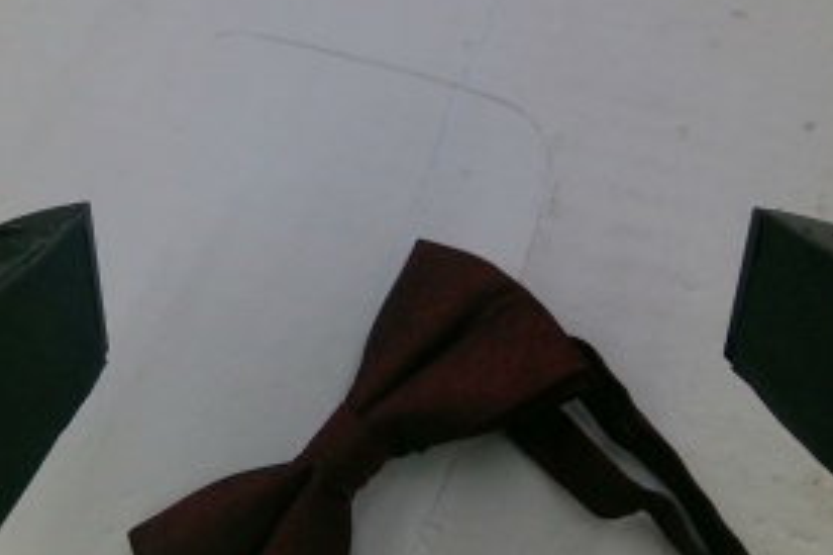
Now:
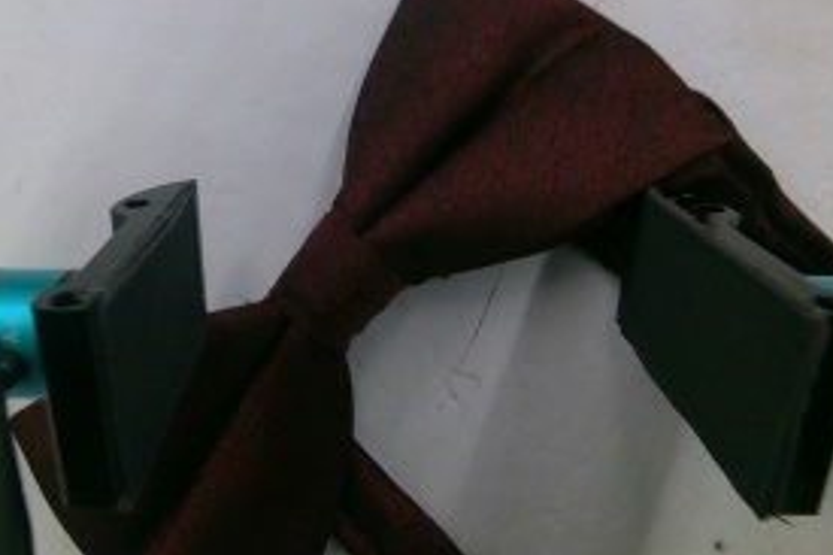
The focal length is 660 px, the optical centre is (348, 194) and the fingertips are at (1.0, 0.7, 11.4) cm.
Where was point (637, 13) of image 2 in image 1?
[548, 281]
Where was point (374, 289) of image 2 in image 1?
[369, 453]
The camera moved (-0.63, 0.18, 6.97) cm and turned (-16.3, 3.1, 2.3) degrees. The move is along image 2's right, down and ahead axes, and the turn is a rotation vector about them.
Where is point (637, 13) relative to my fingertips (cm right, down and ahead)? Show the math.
Same point in image 1: (548, 281)
Lens distortion: small
Corrected for the turn = (548, 281) rotated by (16.3, -3.1, -2.3) degrees = (510, 85)
Parallax in x = 510 - 637 = -127 px
Pixels from centre = 510 - 348 = 162 px
Depth = (focal length * move right - pixels from centre * move ahead) / parallax = (660 * (-0.63) - 162 * 6.97) / (-127) = (-415.8 - 1129.14) / (-127) = -1544.94 / (-127) = 12.2 cm
Right of the camera = (x - centre x) * depth / focal length = (637 - 348) * 12.2 / 660 = 5.3 cm
Down from the camera = (y - centre y) * depth / focal length = (13 - 194) * 12.2 / 660 = -3.3 cm
From the fingertips = (right, down, depth) - fingertips = (5.3, -3.3, 12.2) - (1.0, 0.7, 11.4) = (4.3, -4.0, 0.8) cm
Is that point where the fingertips would close? no
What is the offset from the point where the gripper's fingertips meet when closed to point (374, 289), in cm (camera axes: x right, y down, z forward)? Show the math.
Same point in image 1: (369, 453)
Lens distortion: small
Corrected for the turn = (369, 453) rotated by (16.3, -3.1, -2.3) degrees = (339, 253)
Parallax in y = 253 - 289 = -36 px
Pixels from centre = 253 - 194 = 59 px
Depth = (focal length * move down - pixels from centre * move ahead) / parallax = (660 * 0.18 - 59 * 6.97) / (-36) = (118.8 - 411.23) / (-36) = -292.43 / (-36) = 8.1 cm
Right of the camera = (x - centre x) * depth / focal length = (374 - 348) * 8.1 / 660 = 0.3 cm
Down from the camera = (y - centre y) * depth / focal length = (289 - 194) * 8.1 / 660 = 1.2 cm
From the fingertips = (right, down, depth) - fingertips = (0.3, 1.2, 8.1) - (1.0, 0.7, 11.4) = (-0.7, 0.5, -3.3) cm
Is that point where the fingertips would close? maybe
